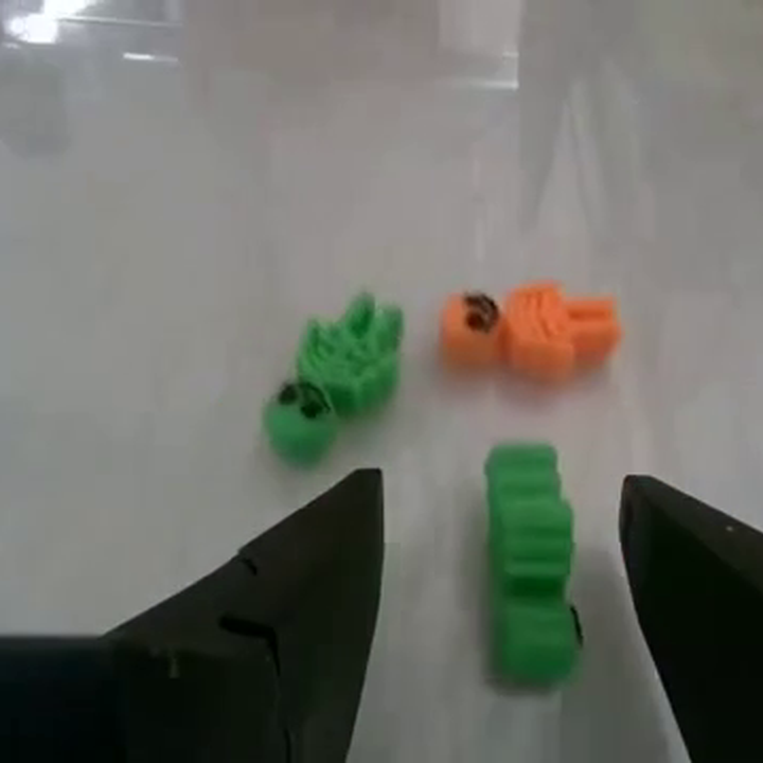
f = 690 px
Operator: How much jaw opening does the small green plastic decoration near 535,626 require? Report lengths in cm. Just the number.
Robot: 1.3
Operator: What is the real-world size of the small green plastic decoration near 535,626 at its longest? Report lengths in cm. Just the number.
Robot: 3.9
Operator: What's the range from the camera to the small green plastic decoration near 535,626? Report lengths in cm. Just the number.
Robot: 10.3
